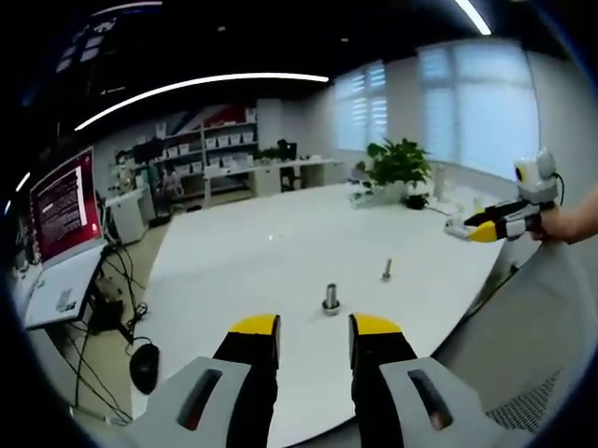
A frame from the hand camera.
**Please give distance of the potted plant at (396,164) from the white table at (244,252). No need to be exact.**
0.8 m.

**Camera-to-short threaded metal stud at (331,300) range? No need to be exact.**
0.4 m.

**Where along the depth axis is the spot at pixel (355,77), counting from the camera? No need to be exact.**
3.0 m.

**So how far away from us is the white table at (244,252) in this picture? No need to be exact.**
0.6 m.

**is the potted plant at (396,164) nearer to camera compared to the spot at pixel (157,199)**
Yes.

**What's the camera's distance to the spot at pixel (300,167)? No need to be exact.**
4.3 m.

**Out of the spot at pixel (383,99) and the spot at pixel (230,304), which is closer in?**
The spot at pixel (230,304).

